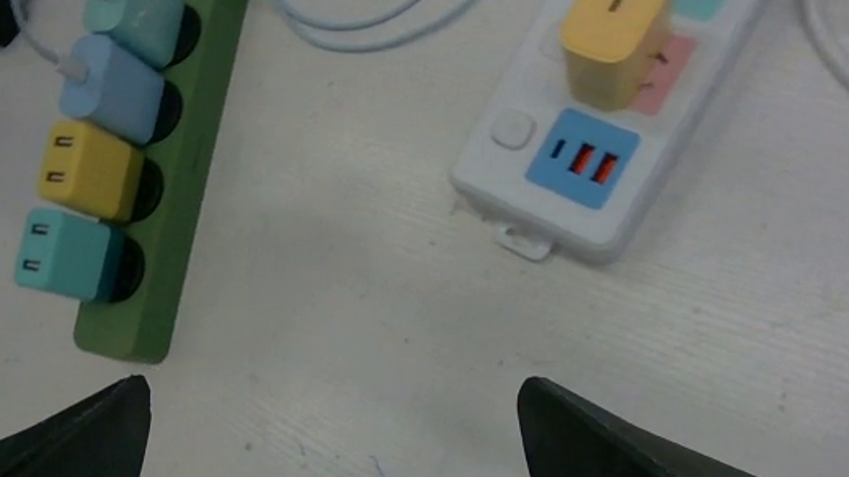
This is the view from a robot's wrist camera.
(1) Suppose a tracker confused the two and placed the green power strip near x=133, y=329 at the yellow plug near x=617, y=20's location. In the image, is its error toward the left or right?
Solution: Right.
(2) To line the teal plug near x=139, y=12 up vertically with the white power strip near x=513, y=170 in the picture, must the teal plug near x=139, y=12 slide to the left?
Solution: No.
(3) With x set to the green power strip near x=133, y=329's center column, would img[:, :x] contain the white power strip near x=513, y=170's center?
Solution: No.
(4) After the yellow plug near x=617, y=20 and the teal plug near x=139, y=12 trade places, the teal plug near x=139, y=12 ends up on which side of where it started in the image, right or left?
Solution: Right.
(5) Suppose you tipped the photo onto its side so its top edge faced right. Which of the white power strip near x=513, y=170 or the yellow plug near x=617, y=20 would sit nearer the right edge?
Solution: The yellow plug.
